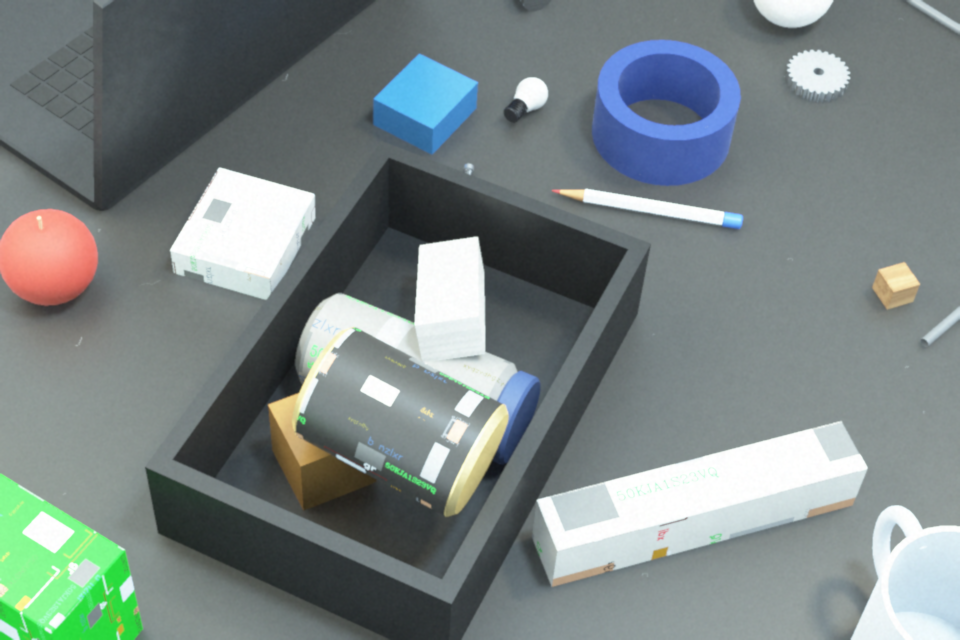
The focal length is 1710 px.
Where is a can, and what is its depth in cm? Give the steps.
Position in the image: (399, 420)
Edges: (309, 374), (487, 467)
Size in the image = sqrt((487 - 309)**2 + (467 - 374)**2) = 201 px
Actual size ~ 11.9 cm
Distance from the camera = focal length * actual size / size in the image = 1710 * 11.9 / 201 = 101.2 cm
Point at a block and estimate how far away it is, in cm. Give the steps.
Position in the image: (425, 103)
Edges: (388, 84), (462, 122)
Size in the image = sqrt((462 - 388)**2 + (122 - 84)**2) = 83 px
Actual size ~ 6.2 cm
Distance from the camera = focal length * actual size / size in the image = 1710 * 6.2 / 83 = 127.7 cm
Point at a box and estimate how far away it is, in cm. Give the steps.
Position in the image: (696, 503)
Edges: (535, 545), (861, 458)
Size in the image = sqrt((861 - 535)**2 + (545 - 458)**2) = 337 px
Actual size ~ 21.0 cm
Distance from the camera = focal length * actual size / size in the image = 1710 * 21.0 / 337 = 106.6 cm
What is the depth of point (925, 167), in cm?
128.6
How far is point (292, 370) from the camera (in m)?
1.138
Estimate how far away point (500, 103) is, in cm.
130.7
